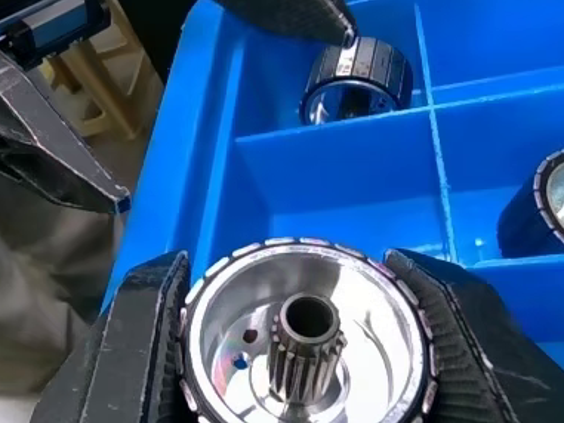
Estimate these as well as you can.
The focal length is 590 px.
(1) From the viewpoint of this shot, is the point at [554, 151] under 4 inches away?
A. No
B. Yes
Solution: A
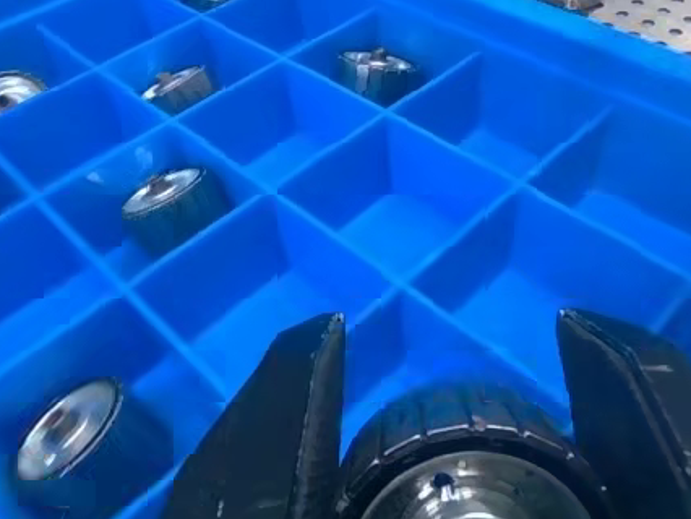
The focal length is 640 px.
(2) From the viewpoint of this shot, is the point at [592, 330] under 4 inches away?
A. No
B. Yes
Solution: B
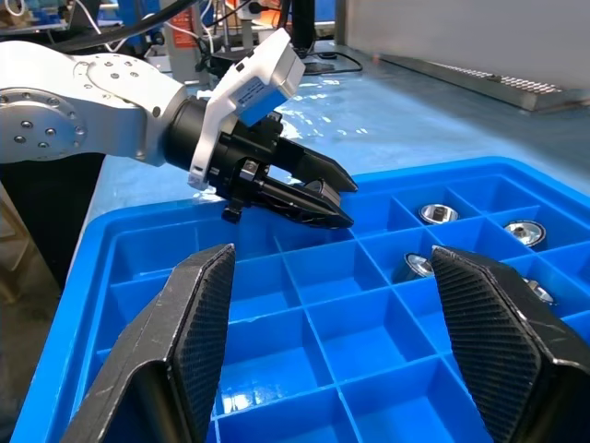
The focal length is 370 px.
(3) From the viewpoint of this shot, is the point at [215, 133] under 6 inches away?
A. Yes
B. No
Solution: B
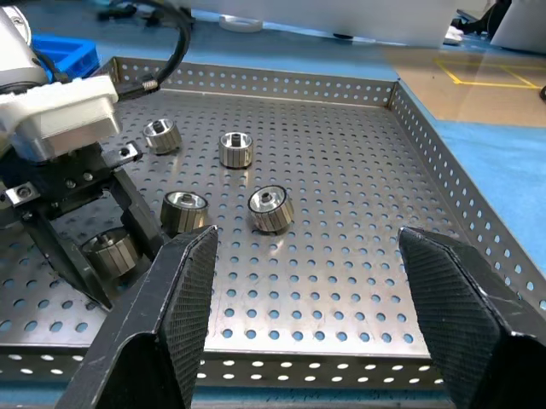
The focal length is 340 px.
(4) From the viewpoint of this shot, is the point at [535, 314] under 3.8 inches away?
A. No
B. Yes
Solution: B
